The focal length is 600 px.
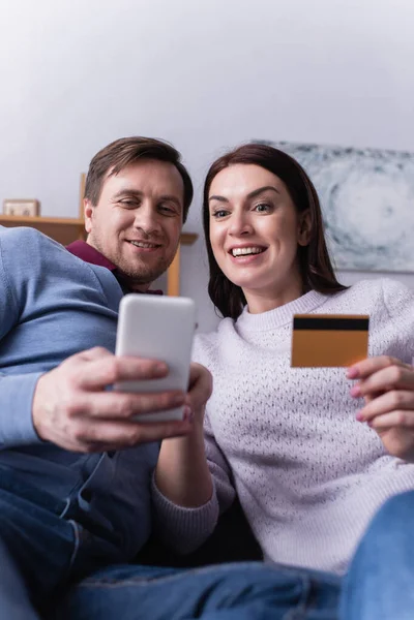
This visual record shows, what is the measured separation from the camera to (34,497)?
2.86 feet

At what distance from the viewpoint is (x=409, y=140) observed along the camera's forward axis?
331cm

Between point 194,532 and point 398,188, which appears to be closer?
point 194,532

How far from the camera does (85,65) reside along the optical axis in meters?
3.02

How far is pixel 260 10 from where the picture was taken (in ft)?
10.4

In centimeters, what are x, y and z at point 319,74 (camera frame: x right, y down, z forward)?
(61, -128, 323)

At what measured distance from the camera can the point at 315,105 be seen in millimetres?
3223

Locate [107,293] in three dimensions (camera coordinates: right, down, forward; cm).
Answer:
(-19, -3, 115)

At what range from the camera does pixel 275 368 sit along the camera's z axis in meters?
1.25

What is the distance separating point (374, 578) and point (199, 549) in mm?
595

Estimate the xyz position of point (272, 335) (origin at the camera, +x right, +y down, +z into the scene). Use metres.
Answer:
(0.15, 0.06, 1.36)

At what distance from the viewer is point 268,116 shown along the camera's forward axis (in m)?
3.18

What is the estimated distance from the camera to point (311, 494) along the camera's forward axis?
117 cm

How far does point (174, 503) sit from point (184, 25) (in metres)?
2.75

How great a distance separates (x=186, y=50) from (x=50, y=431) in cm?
281

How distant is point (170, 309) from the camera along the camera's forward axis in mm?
681

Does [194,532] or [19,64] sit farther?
[19,64]

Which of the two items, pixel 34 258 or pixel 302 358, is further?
pixel 34 258

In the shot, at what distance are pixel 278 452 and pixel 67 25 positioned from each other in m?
2.63

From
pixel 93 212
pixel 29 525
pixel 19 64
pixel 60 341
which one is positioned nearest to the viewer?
pixel 29 525

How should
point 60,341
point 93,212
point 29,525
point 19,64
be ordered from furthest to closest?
point 19,64 → point 93,212 → point 60,341 → point 29,525

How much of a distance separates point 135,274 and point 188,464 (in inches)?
20.3

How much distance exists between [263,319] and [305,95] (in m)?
2.21
